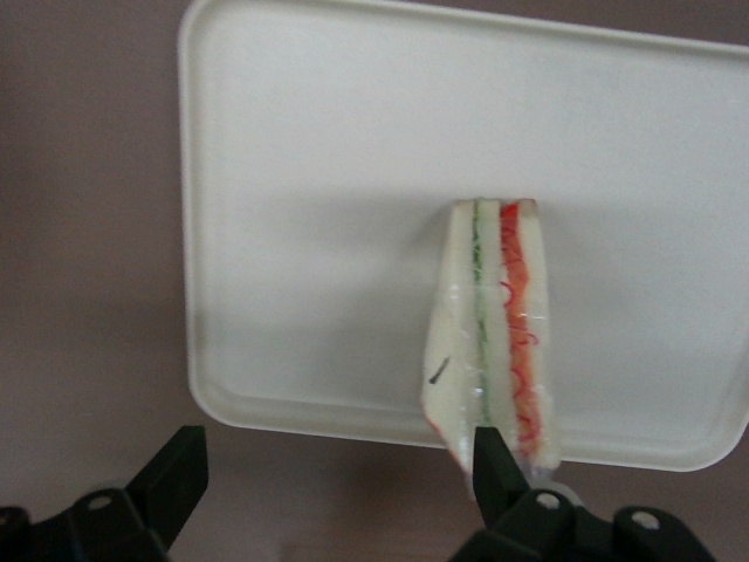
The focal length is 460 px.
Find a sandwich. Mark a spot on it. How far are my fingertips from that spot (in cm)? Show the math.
Where the fingertips would meet: pixel (343, 432), depth ~ 16.3 cm
Sandwich: pixel (496, 338), depth ~ 22.5 cm
Forward = object depth - fingertip depth = 22.5 - 16.3 = 6.2 cm
Right of the fingertips ~ 7.1 cm
Down from the fingertips ~ -2.7 cm
Total distance = sqrt(forward**2 + right**2 + down**2) = sqrt(6.2**2 + 7.1**2 + (-2.7)**2) = 9.8 cm
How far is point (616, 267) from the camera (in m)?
0.278
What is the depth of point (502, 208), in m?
0.257
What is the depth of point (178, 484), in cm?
12.8
